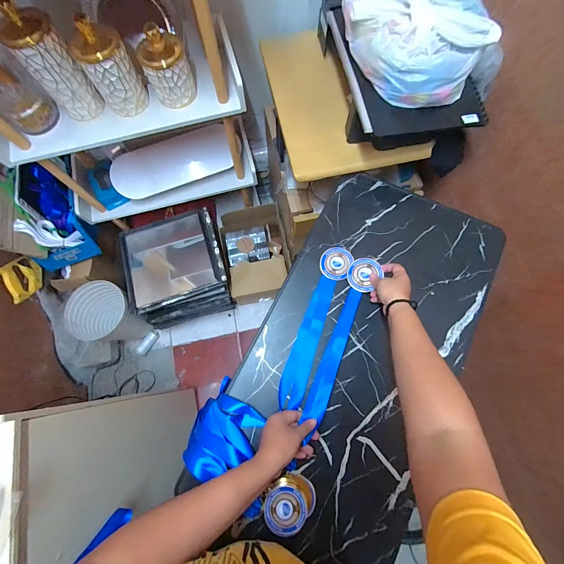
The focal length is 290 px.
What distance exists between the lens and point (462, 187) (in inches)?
28.97

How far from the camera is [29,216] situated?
100.2 cm

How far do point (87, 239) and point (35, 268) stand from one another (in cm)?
19.9

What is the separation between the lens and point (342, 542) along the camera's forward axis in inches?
19.89

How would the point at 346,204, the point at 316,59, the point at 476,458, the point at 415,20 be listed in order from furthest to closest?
1. the point at 316,59
2. the point at 346,204
3. the point at 415,20
4. the point at 476,458

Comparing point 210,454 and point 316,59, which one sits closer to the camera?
point 210,454

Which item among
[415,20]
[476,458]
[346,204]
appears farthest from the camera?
[346,204]

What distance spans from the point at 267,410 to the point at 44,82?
884 millimetres

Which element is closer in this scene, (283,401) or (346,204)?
(283,401)

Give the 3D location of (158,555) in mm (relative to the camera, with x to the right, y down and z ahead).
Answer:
(-137, 303, 319)

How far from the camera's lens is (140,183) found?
103.8 centimetres

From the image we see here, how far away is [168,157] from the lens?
42.61 inches

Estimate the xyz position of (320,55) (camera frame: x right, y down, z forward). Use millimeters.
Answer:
(103, -607, 775)

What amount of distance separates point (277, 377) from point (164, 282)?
118.2 centimetres

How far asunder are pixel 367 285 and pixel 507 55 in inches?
20.00

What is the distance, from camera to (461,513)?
0.249m

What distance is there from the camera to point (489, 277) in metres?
0.623

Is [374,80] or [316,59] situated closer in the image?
[374,80]

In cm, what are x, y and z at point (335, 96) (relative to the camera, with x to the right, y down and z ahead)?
(13.5, -47.1, 73.2)

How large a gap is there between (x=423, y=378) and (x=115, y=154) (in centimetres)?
112.7

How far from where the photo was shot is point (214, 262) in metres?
1.080

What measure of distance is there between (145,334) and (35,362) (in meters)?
0.376

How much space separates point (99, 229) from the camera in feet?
3.522
